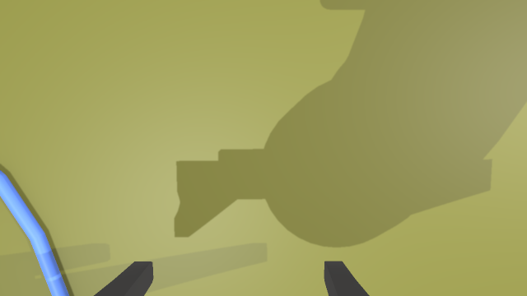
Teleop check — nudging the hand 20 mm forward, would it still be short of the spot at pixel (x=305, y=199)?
yes

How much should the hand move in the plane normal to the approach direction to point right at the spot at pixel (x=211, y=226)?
left: 17 mm, up: 7 mm

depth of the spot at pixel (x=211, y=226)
approximately 186 mm

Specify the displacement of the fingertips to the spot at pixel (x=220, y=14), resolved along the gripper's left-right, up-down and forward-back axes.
left: 11 mm, up: 112 mm, forward: 36 mm

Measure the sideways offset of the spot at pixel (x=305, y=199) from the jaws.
right: 31 mm

